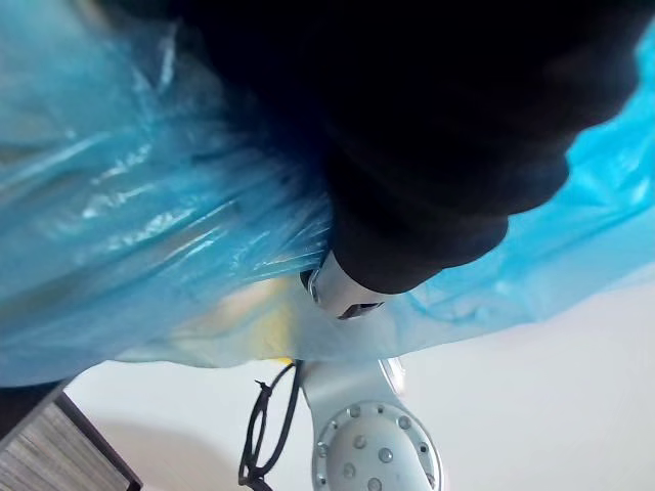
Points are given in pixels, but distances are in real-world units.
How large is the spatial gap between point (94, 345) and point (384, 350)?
0.19 m

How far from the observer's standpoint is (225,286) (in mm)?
137

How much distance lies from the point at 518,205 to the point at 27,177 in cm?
17.5

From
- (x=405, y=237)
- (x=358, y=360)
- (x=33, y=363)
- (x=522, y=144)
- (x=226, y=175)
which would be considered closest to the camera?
(x=522, y=144)

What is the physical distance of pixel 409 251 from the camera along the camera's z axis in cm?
8.6

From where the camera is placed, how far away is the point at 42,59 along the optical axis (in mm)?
135

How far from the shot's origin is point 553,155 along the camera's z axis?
6.5 cm

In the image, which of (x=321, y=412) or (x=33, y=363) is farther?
(x=321, y=412)

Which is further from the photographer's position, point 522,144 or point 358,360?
point 358,360

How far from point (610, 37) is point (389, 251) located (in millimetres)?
59

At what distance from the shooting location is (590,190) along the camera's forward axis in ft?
0.67

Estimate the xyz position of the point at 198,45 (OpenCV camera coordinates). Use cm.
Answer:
(-5.6, -8.5, 12.7)

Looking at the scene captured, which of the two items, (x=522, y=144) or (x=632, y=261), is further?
(x=632, y=261)

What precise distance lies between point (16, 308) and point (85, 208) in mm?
53

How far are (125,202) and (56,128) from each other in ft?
0.24

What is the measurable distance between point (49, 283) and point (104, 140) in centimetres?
6.5

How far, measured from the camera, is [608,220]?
0.23 m

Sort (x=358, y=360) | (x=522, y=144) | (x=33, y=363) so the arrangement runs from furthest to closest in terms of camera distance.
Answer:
1. (x=358, y=360)
2. (x=33, y=363)
3. (x=522, y=144)

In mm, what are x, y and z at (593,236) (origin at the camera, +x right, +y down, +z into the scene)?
(202, -14, 245)

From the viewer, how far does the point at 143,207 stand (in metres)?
0.09

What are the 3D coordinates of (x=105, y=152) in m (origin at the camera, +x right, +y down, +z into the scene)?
(-0.066, -0.029, 0.090)

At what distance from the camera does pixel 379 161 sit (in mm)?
70

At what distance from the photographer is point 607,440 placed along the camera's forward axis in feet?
1.50
